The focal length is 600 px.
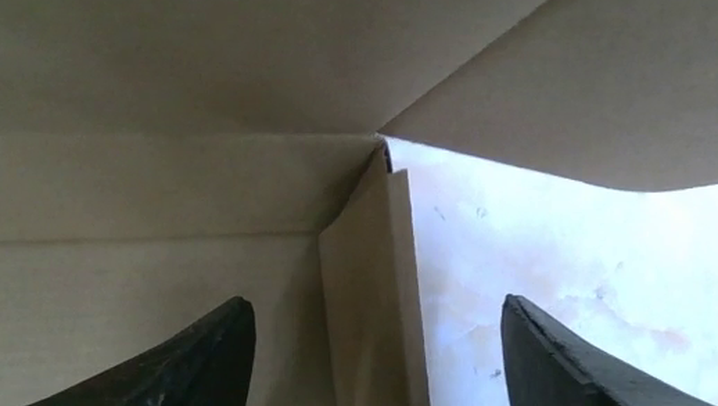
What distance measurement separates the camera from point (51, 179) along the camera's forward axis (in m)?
0.127

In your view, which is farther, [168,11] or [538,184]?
[538,184]

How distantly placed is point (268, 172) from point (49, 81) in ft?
0.169

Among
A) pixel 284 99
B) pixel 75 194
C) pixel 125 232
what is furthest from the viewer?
pixel 125 232

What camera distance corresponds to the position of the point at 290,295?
0.172m

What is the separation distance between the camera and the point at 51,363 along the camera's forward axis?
0.154 meters

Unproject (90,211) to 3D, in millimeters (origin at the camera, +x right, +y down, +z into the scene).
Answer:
(-63, 2, 145)

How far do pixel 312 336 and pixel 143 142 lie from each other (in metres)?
0.079

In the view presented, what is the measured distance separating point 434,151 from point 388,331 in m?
0.089

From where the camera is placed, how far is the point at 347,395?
0.507 ft

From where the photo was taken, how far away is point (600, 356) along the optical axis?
101 millimetres

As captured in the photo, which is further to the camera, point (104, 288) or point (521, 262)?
point (521, 262)

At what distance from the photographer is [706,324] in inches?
7.98

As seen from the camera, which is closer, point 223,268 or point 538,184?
point 223,268

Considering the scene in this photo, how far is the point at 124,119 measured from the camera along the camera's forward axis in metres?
0.107

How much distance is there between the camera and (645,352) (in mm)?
194

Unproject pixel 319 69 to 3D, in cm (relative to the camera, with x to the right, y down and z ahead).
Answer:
(-0.6, -2.0, 9.2)

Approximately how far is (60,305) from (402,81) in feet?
0.374

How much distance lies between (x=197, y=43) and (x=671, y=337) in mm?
186

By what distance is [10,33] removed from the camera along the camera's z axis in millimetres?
80

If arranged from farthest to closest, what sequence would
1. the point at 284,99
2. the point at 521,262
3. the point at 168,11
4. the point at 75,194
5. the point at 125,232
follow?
the point at 521,262
the point at 125,232
the point at 75,194
the point at 284,99
the point at 168,11

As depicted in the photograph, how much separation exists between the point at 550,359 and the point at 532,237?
9.4 cm

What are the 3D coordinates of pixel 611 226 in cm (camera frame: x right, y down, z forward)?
(8.8, 0.8, 20.4)
